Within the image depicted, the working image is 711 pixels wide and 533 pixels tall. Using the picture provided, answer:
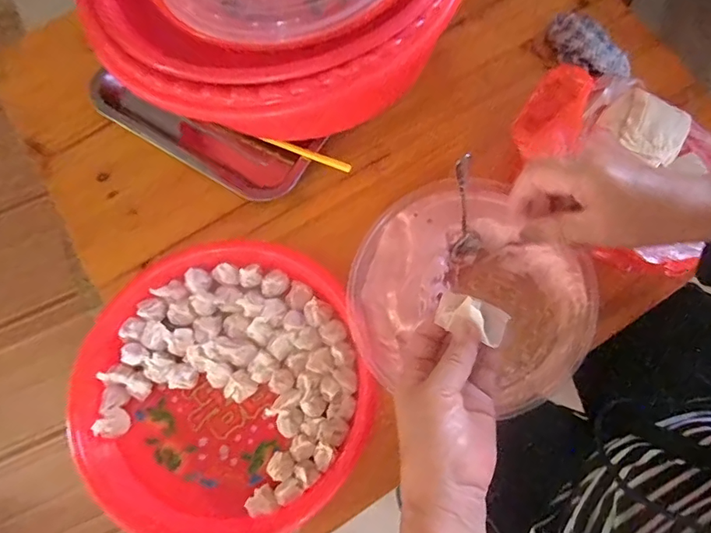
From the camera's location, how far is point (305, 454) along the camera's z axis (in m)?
0.470

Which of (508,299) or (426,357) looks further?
(508,299)

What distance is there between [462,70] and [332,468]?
0.466m

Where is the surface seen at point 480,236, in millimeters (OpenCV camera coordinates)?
(129, -30, 491)

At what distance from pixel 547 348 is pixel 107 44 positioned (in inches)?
19.35

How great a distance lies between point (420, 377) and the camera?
0.357m

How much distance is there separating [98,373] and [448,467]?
0.367 m

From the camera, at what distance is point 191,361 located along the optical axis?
506 mm

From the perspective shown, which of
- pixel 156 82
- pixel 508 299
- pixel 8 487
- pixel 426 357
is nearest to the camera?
pixel 426 357

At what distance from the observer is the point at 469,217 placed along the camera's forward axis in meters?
0.479

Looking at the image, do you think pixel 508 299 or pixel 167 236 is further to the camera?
pixel 167 236

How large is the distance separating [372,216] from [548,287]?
0.209 m

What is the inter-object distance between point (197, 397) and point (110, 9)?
0.364 m

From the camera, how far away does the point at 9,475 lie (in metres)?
1.197

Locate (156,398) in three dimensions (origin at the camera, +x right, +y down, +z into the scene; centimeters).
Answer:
(-19.3, 13.2, 52.2)

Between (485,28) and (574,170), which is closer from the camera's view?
(574,170)

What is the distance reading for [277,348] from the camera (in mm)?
503

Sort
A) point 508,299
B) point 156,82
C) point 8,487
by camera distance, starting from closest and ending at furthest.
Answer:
point 156,82 → point 508,299 → point 8,487

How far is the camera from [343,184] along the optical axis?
1.835ft

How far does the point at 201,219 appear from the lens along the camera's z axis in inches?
22.61

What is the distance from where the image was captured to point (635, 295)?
476 mm

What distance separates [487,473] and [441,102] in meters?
0.411

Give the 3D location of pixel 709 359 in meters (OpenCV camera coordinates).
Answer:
(0.389, 0.102, 0.486)
